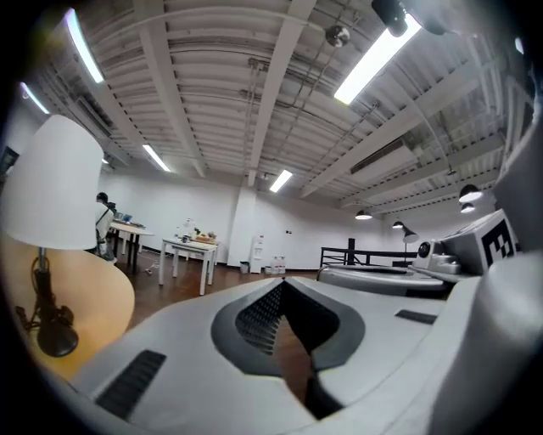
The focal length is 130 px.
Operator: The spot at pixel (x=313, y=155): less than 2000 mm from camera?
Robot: no
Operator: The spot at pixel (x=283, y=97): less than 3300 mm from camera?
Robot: yes
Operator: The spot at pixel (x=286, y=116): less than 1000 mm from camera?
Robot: no
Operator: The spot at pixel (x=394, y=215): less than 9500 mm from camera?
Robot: yes
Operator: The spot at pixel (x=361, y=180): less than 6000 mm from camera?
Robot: yes
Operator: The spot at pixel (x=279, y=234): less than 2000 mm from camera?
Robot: no
